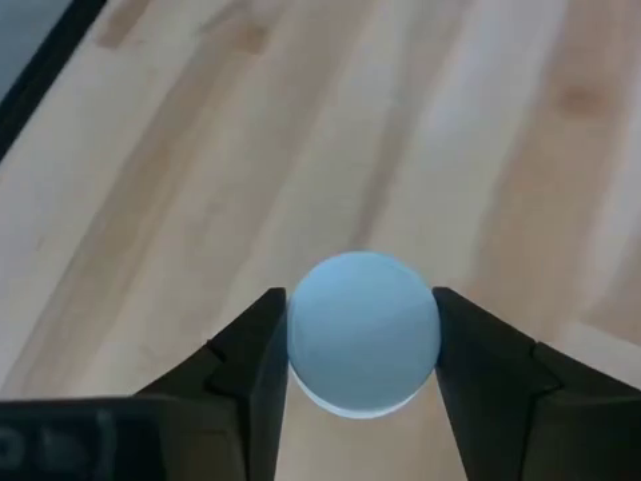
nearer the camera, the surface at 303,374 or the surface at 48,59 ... The surface at 303,374.
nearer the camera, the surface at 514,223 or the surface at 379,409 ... The surface at 379,409.
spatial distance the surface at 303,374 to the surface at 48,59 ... 0.240 m.
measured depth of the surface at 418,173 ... 0.199 m.
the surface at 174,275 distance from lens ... 0.198 m.
